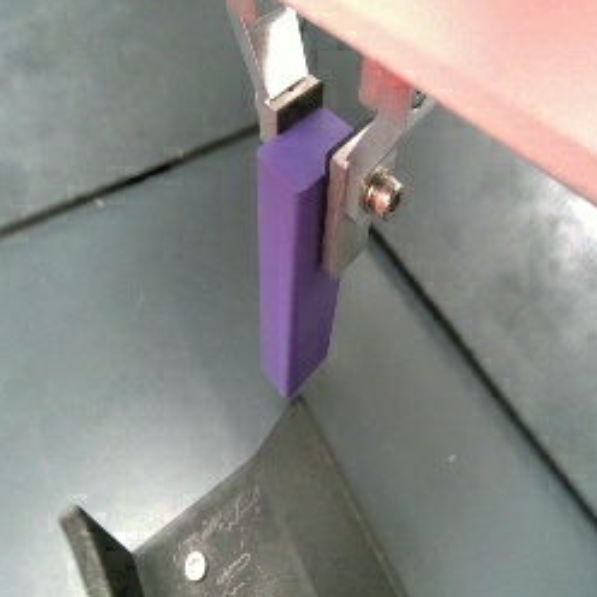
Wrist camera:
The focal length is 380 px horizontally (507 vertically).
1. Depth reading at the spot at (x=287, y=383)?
Measured from the camera, the spot at (x=287, y=383) is 18.7 centimeters away.
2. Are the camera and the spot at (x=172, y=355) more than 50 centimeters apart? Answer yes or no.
no
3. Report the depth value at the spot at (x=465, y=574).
From the viewpoint of this photo, the spot at (x=465, y=574) is 19.9 centimeters away.
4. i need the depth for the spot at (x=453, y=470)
The z-distance from the camera to the spot at (x=453, y=470) is 22.4 centimeters.
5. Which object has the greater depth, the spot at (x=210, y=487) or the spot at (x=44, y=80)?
Of the spot at (x=210, y=487) and the spot at (x=44, y=80), the one with the larger depth is the spot at (x=44, y=80).
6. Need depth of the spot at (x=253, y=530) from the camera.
The distance from the camera to the spot at (x=253, y=530) is 19.4 centimeters.
